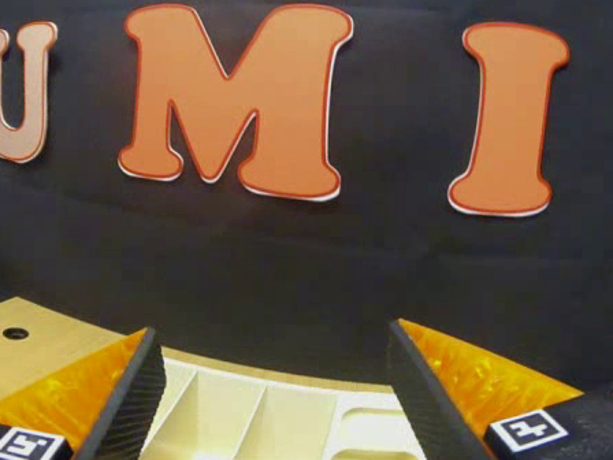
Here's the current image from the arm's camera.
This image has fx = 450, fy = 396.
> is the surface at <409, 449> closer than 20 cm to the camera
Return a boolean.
False
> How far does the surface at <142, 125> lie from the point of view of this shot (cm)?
About 65.7 cm from the camera.
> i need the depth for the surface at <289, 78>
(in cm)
Roughly 59.0 cm from the viewpoint.
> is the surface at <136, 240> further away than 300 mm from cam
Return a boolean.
True
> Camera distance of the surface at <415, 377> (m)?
0.125 m or so.
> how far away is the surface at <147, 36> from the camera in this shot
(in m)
It's roughly 0.606 m from the lens.
